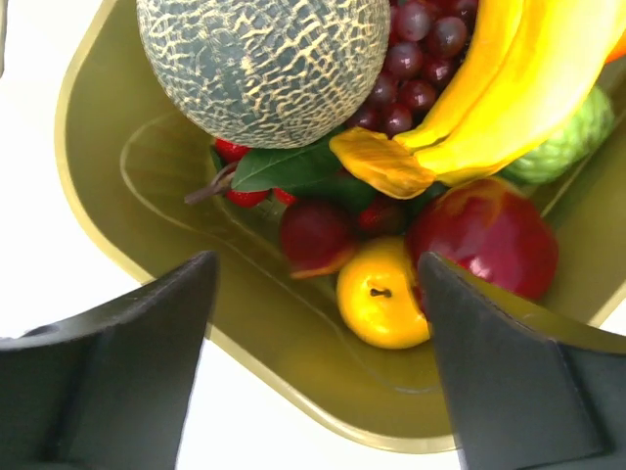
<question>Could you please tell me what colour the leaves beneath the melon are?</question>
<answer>Dark green</answer>
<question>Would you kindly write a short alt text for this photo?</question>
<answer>A gripper reaches towards a container filled with assorted colourful fruit.</answer>
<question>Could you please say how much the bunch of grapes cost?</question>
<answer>I can't tell from the photo.</answer>
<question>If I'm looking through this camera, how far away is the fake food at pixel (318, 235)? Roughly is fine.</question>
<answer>24cm</answer>
